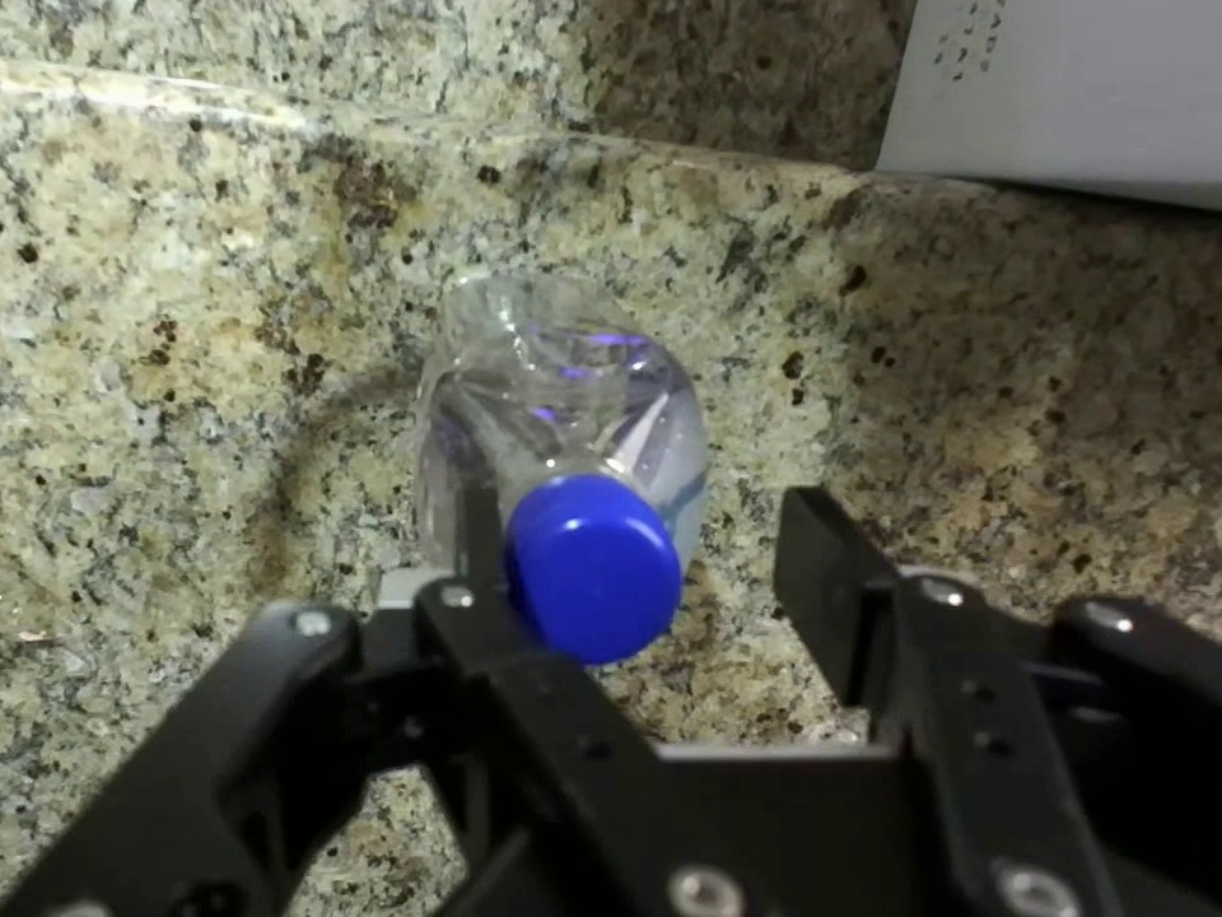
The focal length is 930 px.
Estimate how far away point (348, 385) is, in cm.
32.0
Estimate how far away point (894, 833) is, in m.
0.09
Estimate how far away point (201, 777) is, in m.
0.09
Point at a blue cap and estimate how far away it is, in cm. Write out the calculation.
Position in the image: (596, 572)
Edge pixels: (566, 477), (621, 658)
Size in the image = sqrt((621 - 566)^2 + (658 - 477)^2) = 189 px
Physical size ≈ 3.1 cm
Distance from the camera = focal length * physical size / size in the image = 930 * 3.1 / 189 = 15.3 cm
